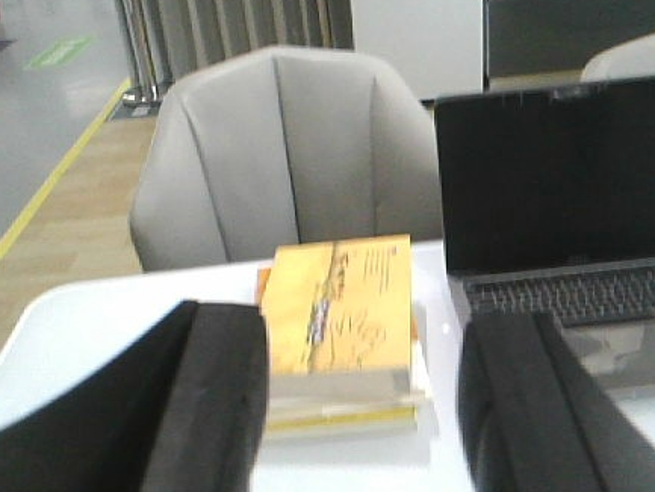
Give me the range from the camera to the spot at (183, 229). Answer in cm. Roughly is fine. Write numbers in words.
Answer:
one hundred eight centimetres
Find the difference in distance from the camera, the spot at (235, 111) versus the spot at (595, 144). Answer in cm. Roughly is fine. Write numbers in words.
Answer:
thirty-five centimetres
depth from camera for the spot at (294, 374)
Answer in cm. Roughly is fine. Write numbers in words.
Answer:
sixty-three centimetres
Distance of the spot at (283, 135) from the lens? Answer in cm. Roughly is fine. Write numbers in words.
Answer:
one hundred fourteen centimetres
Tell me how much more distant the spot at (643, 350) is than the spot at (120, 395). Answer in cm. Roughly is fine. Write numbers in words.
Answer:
fifty-nine centimetres
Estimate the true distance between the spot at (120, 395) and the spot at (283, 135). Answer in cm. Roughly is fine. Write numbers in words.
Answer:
one hundred seven centimetres
